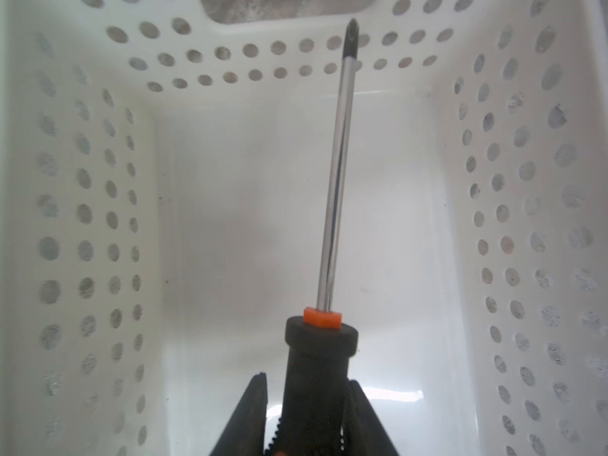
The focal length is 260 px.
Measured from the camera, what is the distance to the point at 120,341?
0.386ft

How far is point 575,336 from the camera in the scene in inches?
4.01

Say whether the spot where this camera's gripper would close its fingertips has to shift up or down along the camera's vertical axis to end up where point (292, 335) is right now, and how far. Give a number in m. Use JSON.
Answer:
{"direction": "up", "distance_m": 0.019}

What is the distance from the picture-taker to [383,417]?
5.84 inches

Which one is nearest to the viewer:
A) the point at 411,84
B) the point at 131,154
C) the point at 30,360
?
the point at 30,360

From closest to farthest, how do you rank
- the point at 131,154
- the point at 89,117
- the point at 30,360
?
the point at 30,360 < the point at 89,117 < the point at 131,154

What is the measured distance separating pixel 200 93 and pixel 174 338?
0.447 feet

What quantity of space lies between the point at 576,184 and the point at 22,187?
196mm

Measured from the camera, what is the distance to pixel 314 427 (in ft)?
0.217

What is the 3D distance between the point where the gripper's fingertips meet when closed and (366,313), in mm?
70

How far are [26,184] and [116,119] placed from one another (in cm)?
5.5

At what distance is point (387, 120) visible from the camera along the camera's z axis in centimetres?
16.2

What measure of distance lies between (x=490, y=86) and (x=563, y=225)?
0.229 feet

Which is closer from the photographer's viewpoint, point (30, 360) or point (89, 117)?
point (30, 360)

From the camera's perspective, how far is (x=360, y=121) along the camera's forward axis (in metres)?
0.163

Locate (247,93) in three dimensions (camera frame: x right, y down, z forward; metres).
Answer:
(-0.035, -0.076, 0.156)

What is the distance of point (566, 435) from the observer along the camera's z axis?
107 mm

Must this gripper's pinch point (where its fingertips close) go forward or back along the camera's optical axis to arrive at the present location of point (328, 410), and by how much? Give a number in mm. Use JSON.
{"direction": "back", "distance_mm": 22}

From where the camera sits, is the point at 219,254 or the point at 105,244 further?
the point at 219,254

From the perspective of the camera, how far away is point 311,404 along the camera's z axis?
0.073m

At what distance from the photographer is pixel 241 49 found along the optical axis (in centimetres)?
13.0

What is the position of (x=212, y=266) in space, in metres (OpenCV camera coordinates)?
(-0.055, 0.022, 0.154)

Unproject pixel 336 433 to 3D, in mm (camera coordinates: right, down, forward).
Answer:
(9, 51, 67)

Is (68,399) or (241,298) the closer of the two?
(68,399)

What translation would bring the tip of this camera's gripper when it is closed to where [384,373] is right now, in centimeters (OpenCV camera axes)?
(4.7, 2.9, 5.6)

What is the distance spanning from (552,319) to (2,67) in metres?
0.220

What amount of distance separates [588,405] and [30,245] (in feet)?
0.698
